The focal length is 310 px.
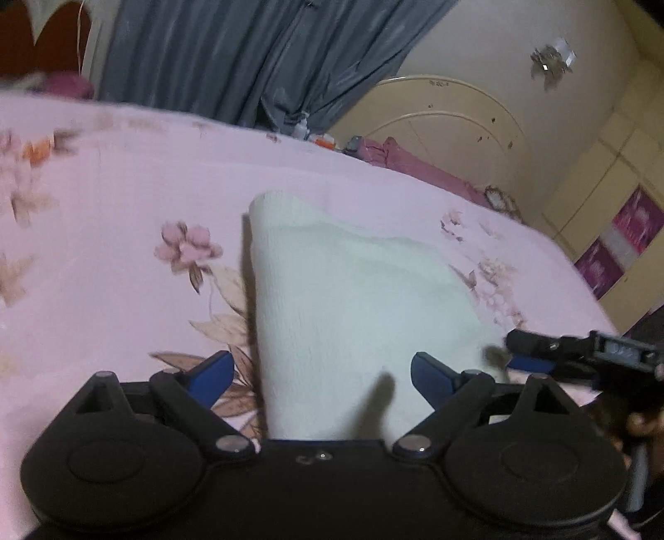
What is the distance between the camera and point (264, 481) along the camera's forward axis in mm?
50

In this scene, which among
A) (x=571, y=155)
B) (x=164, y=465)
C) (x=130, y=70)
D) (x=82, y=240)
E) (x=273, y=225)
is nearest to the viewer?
(x=164, y=465)

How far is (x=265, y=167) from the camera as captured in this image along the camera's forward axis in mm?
313

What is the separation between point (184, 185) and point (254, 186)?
70mm

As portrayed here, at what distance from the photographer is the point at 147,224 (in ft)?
0.620

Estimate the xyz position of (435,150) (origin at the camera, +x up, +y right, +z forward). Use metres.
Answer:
(0.769, 0.649, 1.610)

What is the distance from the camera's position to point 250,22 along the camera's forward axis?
0.919 meters

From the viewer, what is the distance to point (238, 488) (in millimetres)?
48

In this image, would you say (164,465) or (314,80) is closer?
(164,465)

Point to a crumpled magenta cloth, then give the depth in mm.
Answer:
[415, 164], 1534 mm

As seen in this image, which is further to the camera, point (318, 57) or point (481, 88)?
point (481, 88)

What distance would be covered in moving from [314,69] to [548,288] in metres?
1.296

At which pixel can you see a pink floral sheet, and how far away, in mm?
[104, 200], 182 mm

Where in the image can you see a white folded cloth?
(353, 299)

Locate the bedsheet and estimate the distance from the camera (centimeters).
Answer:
(125,175), 20.9 centimeters

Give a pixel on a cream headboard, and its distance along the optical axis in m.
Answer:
(448, 125), 1.496 m

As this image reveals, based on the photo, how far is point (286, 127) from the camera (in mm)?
1273

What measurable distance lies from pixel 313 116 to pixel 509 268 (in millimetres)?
1184

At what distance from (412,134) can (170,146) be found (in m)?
1.554

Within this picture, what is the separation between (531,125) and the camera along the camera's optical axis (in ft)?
5.113

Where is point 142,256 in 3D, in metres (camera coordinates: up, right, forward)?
(0.016, -0.116, 0.170)

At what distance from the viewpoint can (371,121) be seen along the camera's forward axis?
142.1cm
